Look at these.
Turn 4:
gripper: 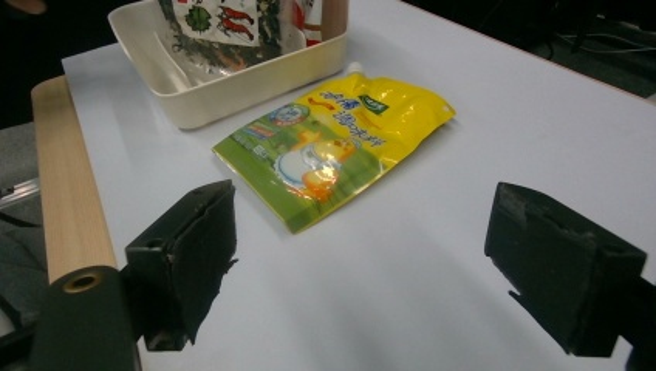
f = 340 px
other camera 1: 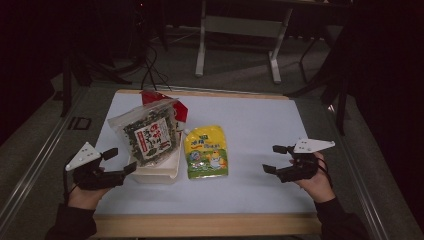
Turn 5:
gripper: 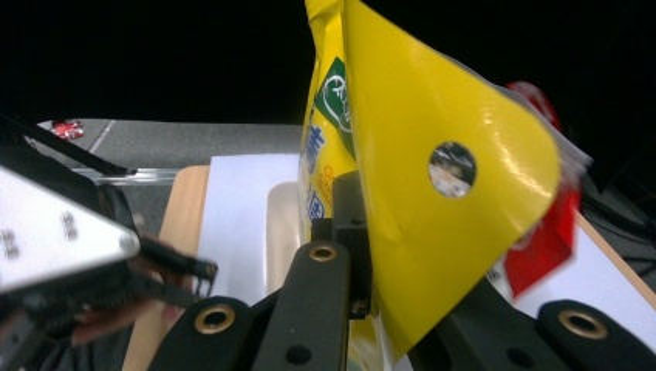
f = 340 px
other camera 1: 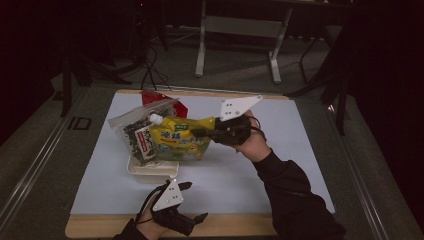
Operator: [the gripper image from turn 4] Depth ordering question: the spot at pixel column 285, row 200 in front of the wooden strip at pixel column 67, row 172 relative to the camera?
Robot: Yes.
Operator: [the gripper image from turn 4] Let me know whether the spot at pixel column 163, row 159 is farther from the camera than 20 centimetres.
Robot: Yes.
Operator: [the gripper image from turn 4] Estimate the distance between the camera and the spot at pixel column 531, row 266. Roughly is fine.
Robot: 8 centimetres.
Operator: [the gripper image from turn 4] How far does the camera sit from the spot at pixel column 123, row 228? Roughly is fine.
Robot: 28 centimetres.
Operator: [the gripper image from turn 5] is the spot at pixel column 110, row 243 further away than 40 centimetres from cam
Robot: No.
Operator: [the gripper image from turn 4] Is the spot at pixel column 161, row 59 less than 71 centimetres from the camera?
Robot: Yes.
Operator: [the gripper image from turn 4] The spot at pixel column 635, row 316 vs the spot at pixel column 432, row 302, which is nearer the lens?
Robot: The spot at pixel column 635, row 316.
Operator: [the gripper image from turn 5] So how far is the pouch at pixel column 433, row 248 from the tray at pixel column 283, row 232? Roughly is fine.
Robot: 31 centimetres.
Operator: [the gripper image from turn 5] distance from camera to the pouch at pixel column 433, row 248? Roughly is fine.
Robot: 6 centimetres.
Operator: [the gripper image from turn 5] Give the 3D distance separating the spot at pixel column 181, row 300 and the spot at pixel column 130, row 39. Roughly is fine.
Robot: 116 centimetres.
